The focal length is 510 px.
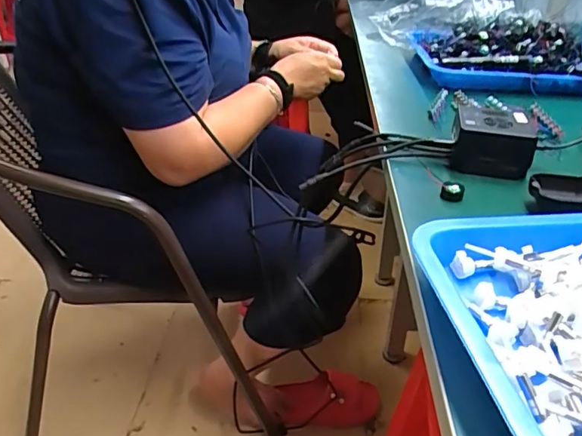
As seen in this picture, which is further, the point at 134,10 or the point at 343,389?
the point at 343,389

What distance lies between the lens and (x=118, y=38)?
0.656m

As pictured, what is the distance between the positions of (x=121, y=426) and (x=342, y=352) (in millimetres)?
644

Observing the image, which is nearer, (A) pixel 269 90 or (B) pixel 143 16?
(B) pixel 143 16

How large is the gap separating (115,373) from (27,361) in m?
0.228

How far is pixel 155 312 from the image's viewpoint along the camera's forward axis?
1436 mm

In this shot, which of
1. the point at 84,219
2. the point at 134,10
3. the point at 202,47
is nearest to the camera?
the point at 134,10

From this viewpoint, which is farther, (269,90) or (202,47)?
(269,90)

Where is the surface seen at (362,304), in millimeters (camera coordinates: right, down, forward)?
(210, 253, 1490)

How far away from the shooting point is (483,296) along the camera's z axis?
332 millimetres

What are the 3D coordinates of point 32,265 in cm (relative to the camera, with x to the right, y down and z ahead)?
(-75.4, 13.8, 156.7)

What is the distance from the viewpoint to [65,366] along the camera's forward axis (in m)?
1.228

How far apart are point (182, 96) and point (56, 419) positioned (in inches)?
32.24

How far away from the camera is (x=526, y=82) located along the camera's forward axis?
2.461ft

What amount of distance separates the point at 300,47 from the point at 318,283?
0.445 meters

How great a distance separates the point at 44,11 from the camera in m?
0.695

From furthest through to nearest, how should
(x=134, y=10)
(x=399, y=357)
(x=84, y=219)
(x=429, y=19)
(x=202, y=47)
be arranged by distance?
1. (x=399, y=357)
2. (x=429, y=19)
3. (x=84, y=219)
4. (x=202, y=47)
5. (x=134, y=10)

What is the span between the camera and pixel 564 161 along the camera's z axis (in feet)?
1.866

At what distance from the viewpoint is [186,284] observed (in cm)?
84.0

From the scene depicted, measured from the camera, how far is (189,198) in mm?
867

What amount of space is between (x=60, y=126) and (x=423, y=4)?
2.443 ft

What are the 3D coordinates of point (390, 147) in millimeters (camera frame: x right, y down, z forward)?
(113, -80, 576)

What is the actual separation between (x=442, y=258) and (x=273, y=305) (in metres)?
0.563
